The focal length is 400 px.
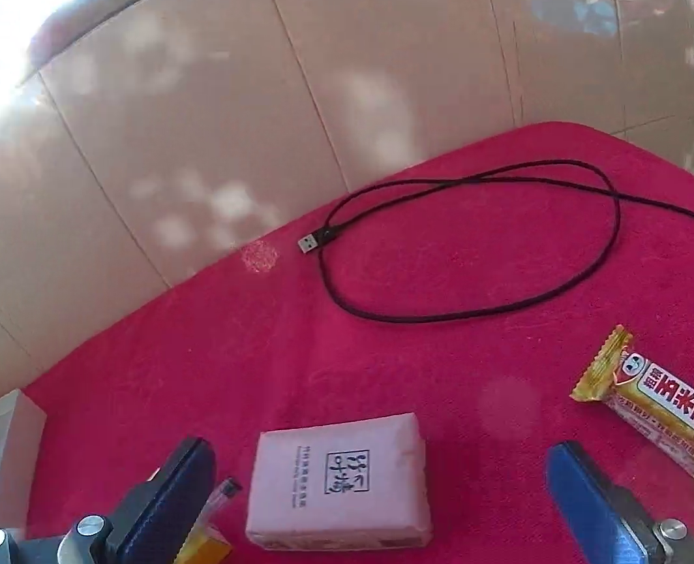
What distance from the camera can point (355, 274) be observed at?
278 mm

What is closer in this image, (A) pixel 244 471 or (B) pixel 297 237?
(A) pixel 244 471

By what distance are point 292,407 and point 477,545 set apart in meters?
0.122

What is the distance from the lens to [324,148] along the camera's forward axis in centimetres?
34.9

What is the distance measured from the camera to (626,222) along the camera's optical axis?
0.739 feet

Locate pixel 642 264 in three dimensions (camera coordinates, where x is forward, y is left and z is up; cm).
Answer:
(19.6, -17.6, 1.7)

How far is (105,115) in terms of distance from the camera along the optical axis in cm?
27.2

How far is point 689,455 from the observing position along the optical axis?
0.104 m

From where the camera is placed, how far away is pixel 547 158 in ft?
1.025

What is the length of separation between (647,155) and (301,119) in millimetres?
307

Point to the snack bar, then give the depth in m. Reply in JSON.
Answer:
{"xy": [663, 413], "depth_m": 0.113}

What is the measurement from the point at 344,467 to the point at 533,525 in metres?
0.080

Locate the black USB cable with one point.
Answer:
(477, 247)

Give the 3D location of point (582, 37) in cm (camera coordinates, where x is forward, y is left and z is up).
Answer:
(34.1, -25.7, 29.3)

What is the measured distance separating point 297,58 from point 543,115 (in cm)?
27.3

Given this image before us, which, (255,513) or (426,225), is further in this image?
(426,225)

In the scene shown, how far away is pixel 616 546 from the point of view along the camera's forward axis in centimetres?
5.7

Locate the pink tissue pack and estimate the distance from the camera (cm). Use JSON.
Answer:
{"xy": [338, 488], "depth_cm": 13.8}

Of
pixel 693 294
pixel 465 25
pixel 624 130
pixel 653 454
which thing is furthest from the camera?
pixel 624 130

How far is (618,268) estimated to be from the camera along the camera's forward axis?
0.201 meters
